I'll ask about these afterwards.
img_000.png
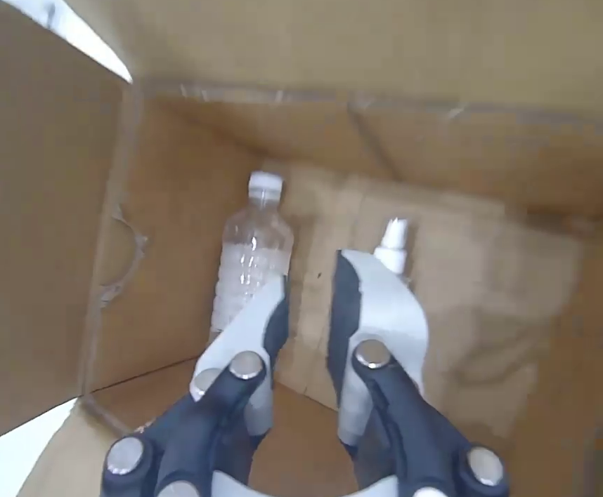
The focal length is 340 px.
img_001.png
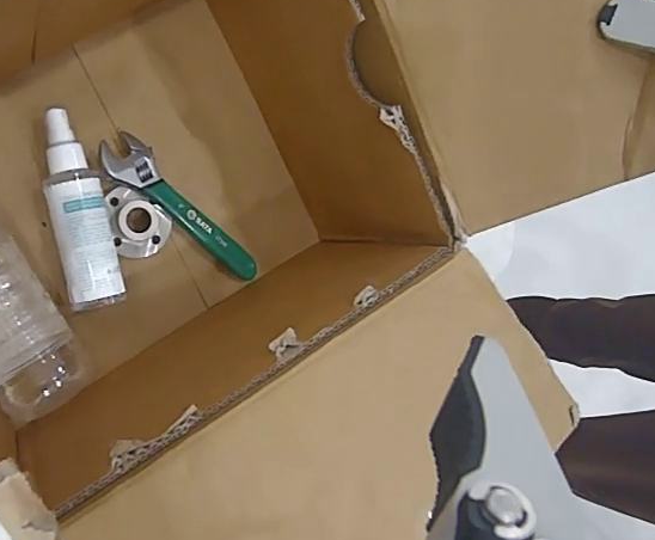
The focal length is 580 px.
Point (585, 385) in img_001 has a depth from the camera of 167.0 cm.
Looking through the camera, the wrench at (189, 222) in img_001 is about 41.2 cm away.
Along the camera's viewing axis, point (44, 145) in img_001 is 37.6 cm out.
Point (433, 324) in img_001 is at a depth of 33.2 cm.
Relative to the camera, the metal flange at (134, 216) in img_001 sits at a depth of 40.0 cm.
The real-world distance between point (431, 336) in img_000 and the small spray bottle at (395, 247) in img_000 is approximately 8.0 cm.
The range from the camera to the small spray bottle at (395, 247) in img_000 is 26.6 cm.
